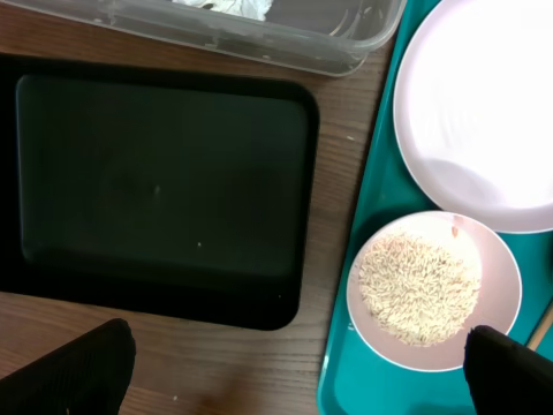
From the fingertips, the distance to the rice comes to 22 cm.
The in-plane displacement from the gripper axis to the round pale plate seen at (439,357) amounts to 10 cm to the right and 15 cm down.
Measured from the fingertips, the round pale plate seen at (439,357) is 23 cm away.
